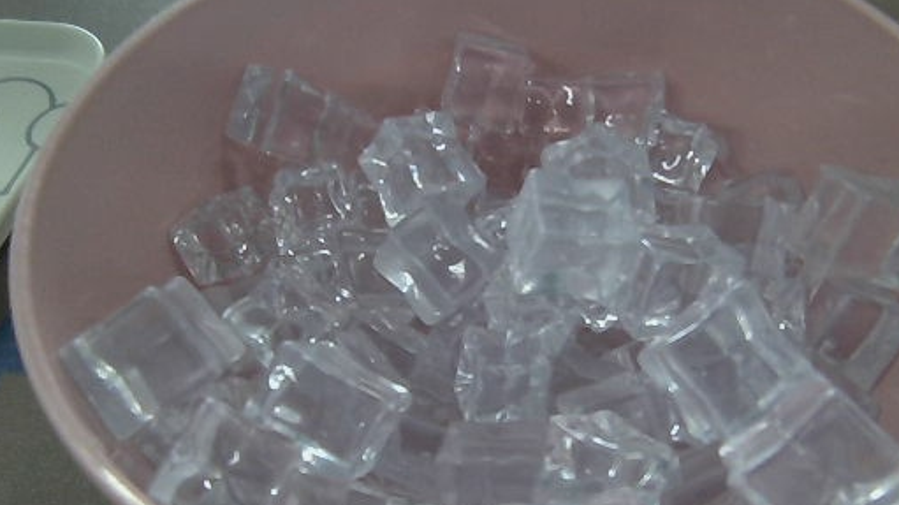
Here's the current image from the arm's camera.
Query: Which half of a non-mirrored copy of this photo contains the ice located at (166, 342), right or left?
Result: left
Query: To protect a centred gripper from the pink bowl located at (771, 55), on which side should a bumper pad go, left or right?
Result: right
